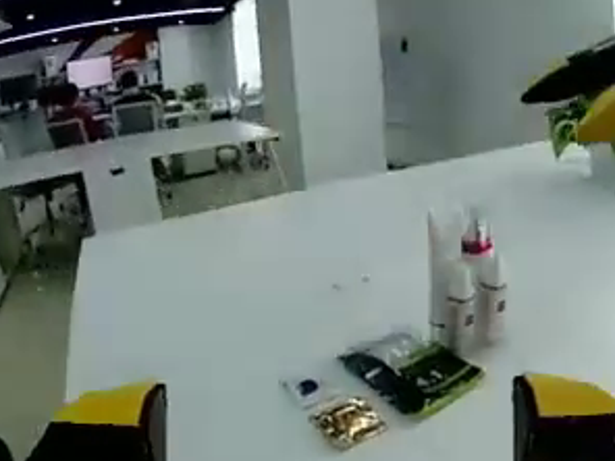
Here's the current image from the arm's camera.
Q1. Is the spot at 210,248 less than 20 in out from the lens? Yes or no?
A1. no

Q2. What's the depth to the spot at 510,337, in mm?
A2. 522 mm

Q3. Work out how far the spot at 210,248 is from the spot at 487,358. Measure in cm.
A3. 61.9 cm

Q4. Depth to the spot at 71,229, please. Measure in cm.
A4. 351.2 cm

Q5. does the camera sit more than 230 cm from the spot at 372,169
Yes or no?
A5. yes

